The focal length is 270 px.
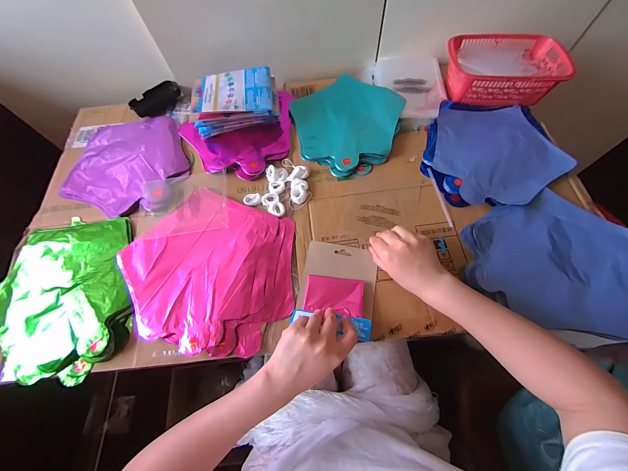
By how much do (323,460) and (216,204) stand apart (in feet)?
1.34

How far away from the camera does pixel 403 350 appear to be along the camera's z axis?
0.52 m

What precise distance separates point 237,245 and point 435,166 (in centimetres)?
37.6

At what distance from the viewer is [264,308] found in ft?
1.34

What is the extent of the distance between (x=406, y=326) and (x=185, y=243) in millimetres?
378

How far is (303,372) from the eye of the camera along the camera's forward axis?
1.034 ft

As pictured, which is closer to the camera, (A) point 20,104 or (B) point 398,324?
(B) point 398,324

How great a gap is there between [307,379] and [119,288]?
0.33m

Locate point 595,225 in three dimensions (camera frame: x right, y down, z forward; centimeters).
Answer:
(45.8, -1.7, 43.7)

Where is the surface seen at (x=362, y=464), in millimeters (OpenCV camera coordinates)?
(55, 258, 303)

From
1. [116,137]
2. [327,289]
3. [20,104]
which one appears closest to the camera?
[327,289]

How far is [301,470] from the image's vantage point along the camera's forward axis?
0.994 ft

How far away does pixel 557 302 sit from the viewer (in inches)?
15.64

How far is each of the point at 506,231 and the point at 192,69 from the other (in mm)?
717

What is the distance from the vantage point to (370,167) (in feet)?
1.68

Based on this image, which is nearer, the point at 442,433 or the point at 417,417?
the point at 417,417

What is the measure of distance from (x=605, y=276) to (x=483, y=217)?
0.612 feet

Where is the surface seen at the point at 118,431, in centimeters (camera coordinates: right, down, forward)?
(-76.9, 77.4, 105.8)

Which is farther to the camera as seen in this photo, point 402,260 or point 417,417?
point 417,417

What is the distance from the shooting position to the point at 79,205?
509mm

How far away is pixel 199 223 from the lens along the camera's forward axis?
1.527ft

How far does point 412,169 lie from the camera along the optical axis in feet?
1.67

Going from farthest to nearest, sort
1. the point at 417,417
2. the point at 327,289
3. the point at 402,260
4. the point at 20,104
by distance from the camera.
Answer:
the point at 20,104 > the point at 417,417 > the point at 327,289 > the point at 402,260
